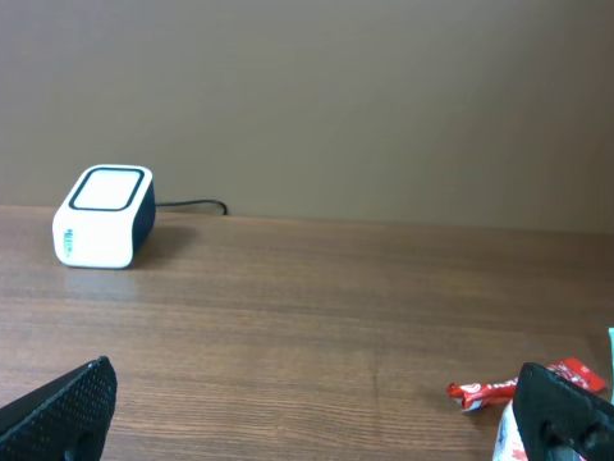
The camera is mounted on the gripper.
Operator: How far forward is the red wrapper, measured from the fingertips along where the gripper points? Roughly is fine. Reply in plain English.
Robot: I'd say 16 centimetres.
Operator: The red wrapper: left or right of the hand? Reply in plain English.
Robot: Pretty sure it's right.
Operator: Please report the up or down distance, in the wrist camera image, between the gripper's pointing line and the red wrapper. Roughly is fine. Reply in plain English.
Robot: That's 17 centimetres down, gripper frame.
